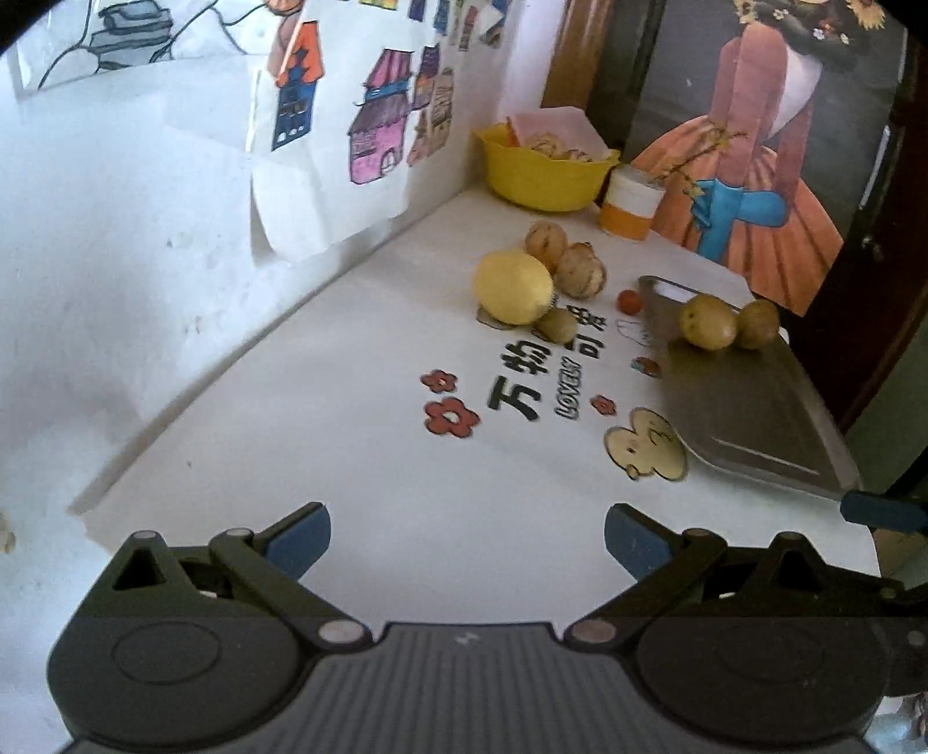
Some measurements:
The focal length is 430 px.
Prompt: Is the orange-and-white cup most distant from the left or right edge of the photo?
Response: left

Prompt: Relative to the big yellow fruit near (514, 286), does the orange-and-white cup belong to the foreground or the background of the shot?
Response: the background

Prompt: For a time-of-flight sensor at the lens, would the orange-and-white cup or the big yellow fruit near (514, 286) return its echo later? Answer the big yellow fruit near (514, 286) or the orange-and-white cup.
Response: the orange-and-white cup

